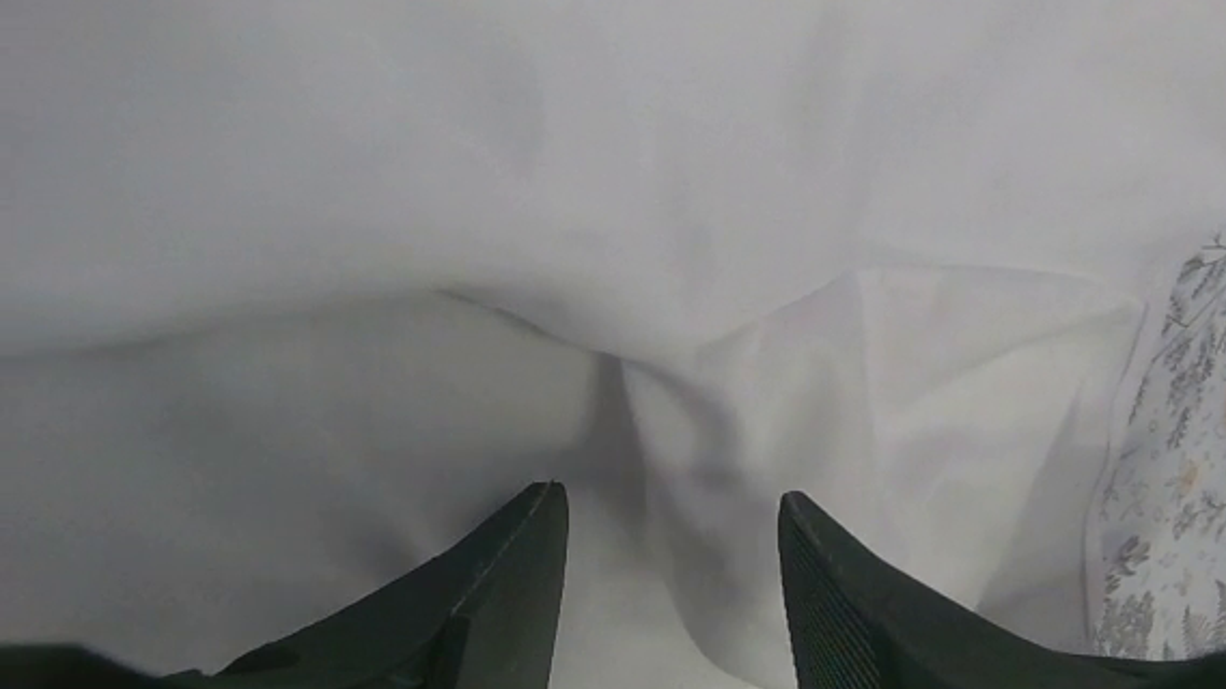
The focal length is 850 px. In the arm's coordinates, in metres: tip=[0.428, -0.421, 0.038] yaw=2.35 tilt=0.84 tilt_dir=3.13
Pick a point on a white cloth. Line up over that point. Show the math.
White cloth: at (865, 177)
Spot straight below the gripper: (614, 480)
Offset right in the picture: about 0.065 m
Offset up in the picture: about 0.054 m
Picture right, in the arm's axes = (cos(yaw), sin(yaw)) = (cos(2.35), sin(2.35)) = (-0.703, 0.711)
Picture up, in the arm's axes = (-sin(yaw), cos(yaw)) = (-0.711, -0.703)
Move = offset right * picture right + offset up * picture up = 0.065 * (-0.703, 0.711) + 0.054 * (-0.711, -0.703) = (-0.084, 0.008) m
Goal = tip + move = (0.428, -0.421) + (-0.084, 0.008) = (0.344, -0.413) m
Distance to move = sqrt((-0.084)^2 + 0.008^2) = 0.084 m
Lined up before the move (within 0.02 m)? 0.084 >= 0.02, so no
